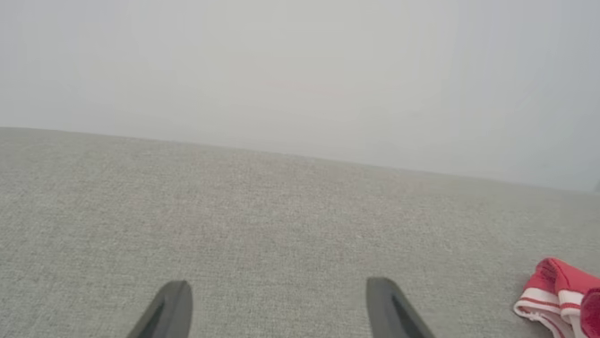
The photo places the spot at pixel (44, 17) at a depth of 0.56 m.
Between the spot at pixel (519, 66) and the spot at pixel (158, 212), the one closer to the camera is the spot at pixel (158, 212).
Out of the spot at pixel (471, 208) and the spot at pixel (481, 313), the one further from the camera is the spot at pixel (471, 208).
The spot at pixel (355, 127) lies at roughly 0.64 m from the camera.
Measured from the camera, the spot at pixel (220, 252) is 0.28 m away.
